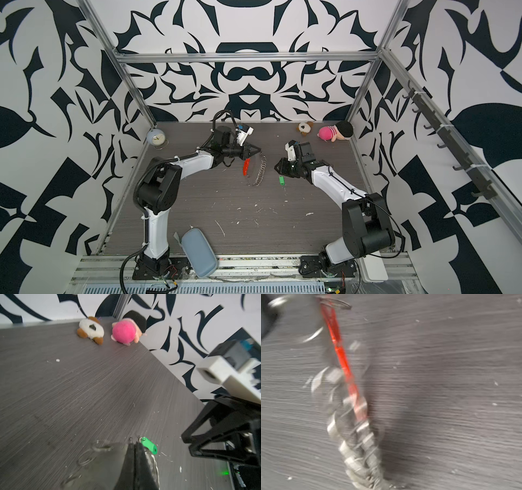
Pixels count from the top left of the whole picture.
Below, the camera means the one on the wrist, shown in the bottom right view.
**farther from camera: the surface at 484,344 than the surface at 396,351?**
No

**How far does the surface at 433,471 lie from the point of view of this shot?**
22.0 cm

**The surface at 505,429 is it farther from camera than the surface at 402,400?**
No

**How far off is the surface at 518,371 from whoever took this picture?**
18.0 cm

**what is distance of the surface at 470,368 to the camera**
20.5 cm

